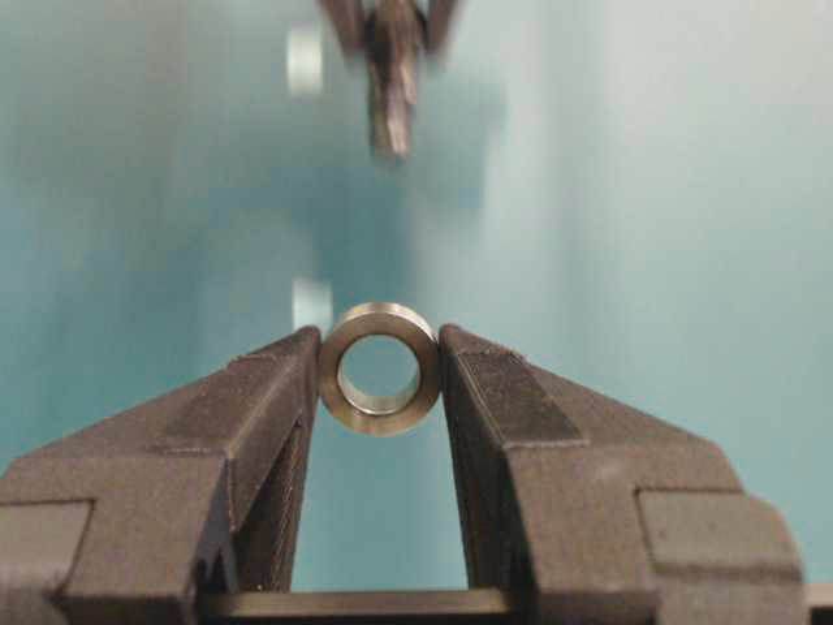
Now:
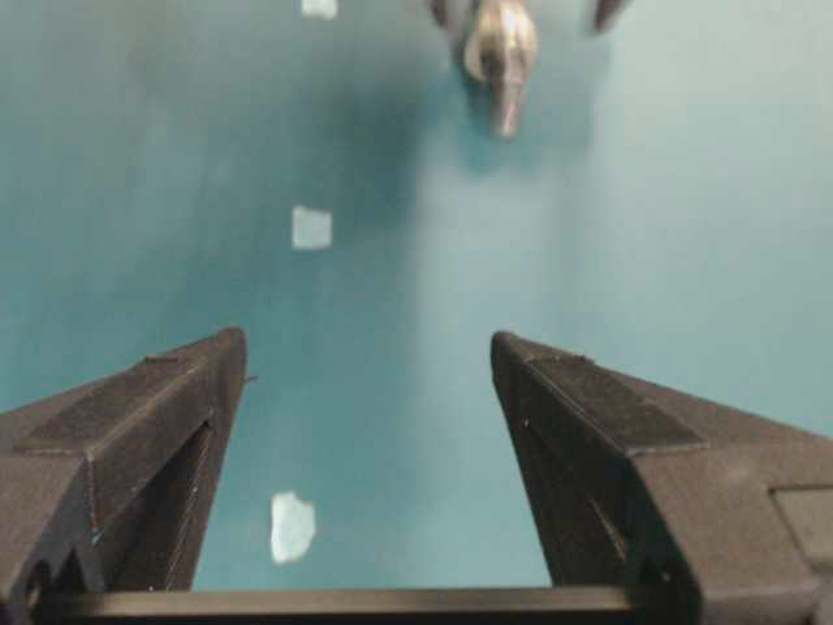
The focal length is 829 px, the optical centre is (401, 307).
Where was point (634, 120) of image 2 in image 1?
[630, 189]
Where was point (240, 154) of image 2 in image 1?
[231, 263]
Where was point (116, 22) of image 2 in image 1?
[101, 140]
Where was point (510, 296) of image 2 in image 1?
hidden
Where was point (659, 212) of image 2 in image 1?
[663, 284]
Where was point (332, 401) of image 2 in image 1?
[339, 514]
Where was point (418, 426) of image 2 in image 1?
[429, 533]
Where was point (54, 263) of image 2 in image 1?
[51, 393]
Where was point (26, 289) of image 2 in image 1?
[26, 422]
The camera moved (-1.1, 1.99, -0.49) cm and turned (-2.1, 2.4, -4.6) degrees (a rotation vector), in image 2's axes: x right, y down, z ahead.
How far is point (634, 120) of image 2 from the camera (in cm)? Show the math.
Same point in image 1: (630, 189)
Lens distortion: small
Corrected for the turn = (630, 189) rotated by (2.1, -2.4, 4.6) degrees = (604, 177)
Parallax in y = 177 - 120 = 57 px
Pixels from centre = 177 - 307 = -130 px
Depth = (focal length * move down - pixels from centre * move ahead) / parallax = (829 * 1.99 - (-130) * (-0.49)) / 57 = (1649.71 - 63.7) / 57 = 1586.01 / 57 = 27.8 cm
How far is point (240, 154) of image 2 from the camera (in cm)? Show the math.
Same point in image 1: (231, 263)
Lens distortion: small
Corrected for the turn = (231, 263) rotated by (2.1, -2.4, 4.6) degrees = (199, 217)
Parallax in y = 217 - 154 = 63 px
Pixels from centre = 217 - 307 = -90 px
Depth = (focal length * move down - pixels from centre * move ahead) / parallax = (829 * 1.99 - (-90) * (-0.49)) / 63 = (1649.71 - 44.1) / 63 = 1605.61 / 63 = 25.5 cm
